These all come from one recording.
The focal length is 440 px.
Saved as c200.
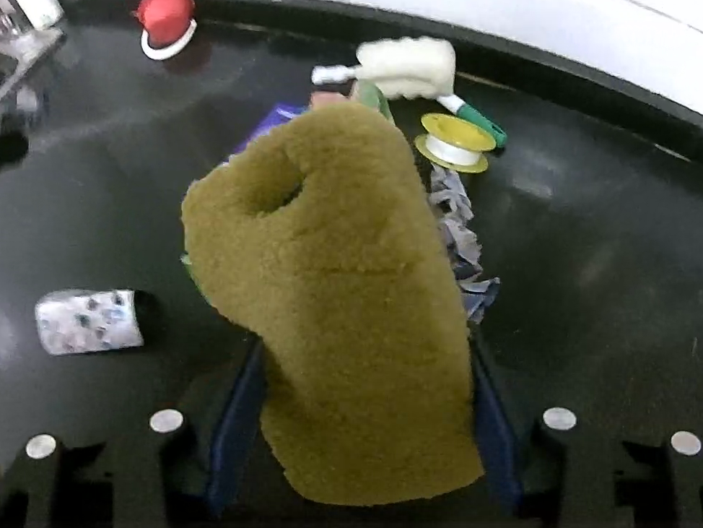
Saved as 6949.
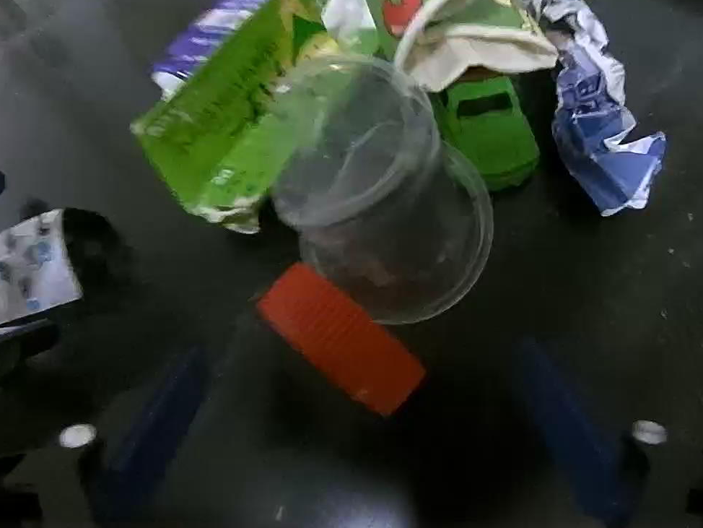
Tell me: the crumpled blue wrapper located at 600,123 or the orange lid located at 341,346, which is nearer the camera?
The orange lid
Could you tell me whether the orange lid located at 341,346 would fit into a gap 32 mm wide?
Yes
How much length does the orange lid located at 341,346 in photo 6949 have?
47 mm
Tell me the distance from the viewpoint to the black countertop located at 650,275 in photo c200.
272 mm
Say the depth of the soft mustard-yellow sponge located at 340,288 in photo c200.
101 mm
